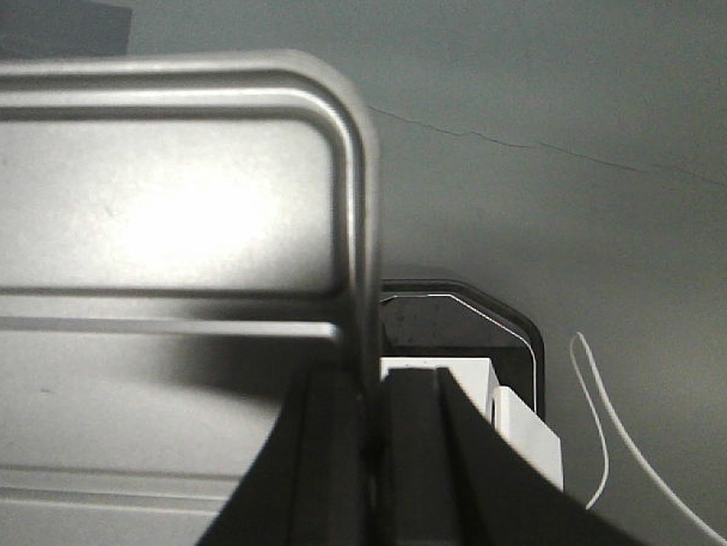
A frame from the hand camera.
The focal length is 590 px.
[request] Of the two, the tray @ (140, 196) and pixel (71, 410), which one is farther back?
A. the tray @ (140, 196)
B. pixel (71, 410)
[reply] B
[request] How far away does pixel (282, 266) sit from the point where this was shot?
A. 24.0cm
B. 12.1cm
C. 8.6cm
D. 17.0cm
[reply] B
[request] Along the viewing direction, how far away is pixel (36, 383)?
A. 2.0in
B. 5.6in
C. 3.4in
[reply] B
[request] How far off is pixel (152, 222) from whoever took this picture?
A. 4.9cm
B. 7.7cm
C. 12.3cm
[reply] C
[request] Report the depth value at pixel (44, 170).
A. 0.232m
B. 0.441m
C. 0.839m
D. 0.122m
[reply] D
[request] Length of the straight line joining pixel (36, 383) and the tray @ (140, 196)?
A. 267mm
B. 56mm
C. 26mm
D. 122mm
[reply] B
